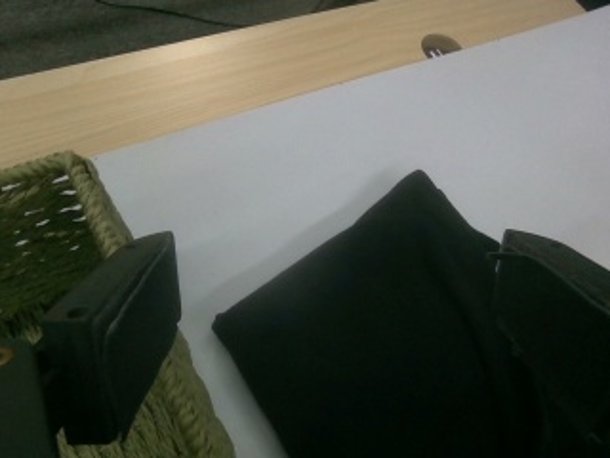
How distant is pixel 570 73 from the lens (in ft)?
1.409

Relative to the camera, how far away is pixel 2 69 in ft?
3.362

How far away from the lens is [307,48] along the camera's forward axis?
1.274 feet

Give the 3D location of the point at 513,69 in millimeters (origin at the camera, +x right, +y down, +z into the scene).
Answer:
(206, -157, 410)

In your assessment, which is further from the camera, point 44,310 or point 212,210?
point 212,210

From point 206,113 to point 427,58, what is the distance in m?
0.236

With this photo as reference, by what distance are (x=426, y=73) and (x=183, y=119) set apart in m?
0.220

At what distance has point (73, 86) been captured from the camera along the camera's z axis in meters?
0.315

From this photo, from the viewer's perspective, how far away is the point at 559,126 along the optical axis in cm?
39.1

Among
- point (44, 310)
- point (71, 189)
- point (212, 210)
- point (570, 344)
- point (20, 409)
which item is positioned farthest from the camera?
point (212, 210)

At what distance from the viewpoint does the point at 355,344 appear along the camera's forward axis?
23.7 centimetres

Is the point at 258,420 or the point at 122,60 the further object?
the point at 122,60

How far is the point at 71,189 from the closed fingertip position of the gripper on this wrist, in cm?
10.7

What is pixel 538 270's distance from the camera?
0.082 m

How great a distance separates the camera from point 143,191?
27.0 centimetres

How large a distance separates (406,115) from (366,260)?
155mm

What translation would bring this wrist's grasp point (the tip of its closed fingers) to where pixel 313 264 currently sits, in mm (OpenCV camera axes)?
(-2, 14, 135)

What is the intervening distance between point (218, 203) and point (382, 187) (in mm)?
123

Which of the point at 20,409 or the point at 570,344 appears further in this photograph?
the point at 570,344

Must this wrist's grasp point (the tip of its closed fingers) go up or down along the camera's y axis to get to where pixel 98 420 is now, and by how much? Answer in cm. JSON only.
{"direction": "down", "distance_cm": 2.3}

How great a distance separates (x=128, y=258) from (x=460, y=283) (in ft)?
0.790

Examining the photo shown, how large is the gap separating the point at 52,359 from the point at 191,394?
0.066 meters

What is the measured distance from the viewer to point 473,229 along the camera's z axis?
29.4 cm

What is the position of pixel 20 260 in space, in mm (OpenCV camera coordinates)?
(-125, 14, 177)

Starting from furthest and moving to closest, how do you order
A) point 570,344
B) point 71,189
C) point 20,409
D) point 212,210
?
point 212,210, point 71,189, point 570,344, point 20,409

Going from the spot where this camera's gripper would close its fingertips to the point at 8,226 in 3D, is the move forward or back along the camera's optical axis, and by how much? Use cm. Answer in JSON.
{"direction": "forward", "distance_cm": 4.0}

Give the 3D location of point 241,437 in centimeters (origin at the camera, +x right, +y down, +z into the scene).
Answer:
(-3.5, 11.4, 22.3)
